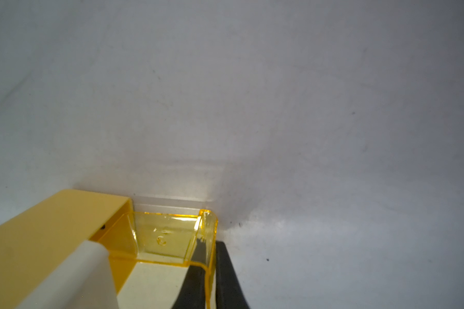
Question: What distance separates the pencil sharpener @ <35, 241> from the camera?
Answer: About 0.077 m.

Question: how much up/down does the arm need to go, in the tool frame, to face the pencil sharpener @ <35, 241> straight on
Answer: 0.021 m up.

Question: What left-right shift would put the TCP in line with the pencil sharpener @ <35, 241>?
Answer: 0.078 m left.

